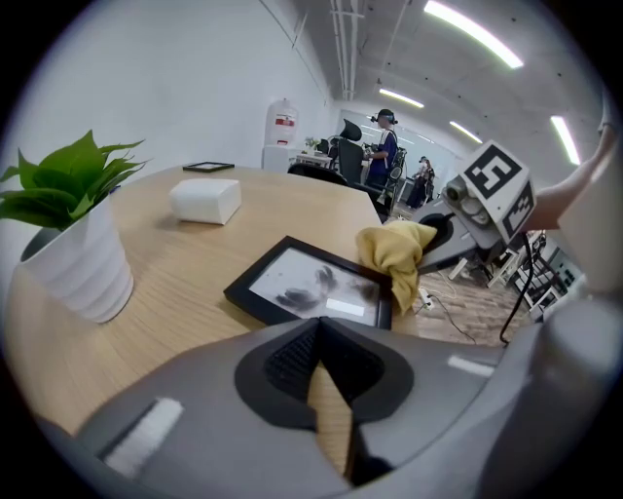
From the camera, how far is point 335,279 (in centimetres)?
16.2

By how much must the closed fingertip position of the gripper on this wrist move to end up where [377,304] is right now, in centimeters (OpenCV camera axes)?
(6.0, 0.6, 3.3)

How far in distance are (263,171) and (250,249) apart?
57.2 centimetres

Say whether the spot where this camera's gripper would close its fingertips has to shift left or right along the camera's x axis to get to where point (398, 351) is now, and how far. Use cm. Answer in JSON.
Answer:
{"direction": "right", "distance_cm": 3.1}

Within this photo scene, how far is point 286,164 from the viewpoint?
4.778 ft

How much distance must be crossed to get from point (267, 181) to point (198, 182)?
0.287 metres

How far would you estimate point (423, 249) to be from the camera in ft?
0.524

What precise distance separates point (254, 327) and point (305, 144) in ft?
10.242

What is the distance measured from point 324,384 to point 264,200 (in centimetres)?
34.8

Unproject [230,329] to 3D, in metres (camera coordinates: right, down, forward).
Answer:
(-0.069, 0.068, 0.104)

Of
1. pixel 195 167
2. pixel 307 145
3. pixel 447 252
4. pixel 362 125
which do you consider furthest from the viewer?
pixel 362 125

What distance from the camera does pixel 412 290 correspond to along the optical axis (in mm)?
146

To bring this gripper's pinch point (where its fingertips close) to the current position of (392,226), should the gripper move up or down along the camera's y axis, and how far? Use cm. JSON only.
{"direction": "up", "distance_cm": 8.1}

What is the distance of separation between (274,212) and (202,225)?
134 mm

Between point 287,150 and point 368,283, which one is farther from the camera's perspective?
point 287,150

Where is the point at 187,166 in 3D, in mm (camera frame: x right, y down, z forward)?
(-622, -411, 535)

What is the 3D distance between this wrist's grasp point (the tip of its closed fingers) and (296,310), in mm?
26

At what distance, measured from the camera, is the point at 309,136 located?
2572mm

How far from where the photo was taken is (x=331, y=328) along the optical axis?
96mm

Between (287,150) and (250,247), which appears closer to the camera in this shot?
(250,247)

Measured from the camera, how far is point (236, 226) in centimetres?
22.3

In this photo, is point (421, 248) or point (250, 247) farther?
point (250, 247)

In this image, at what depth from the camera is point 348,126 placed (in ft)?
3.630

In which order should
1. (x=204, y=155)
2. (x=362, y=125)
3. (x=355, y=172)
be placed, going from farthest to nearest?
(x=362, y=125)
(x=355, y=172)
(x=204, y=155)

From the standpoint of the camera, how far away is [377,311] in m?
0.136

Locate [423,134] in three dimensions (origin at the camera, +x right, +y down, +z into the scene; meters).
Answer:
(3.168, -3.287, 2.920)

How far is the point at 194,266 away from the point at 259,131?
5.438 ft
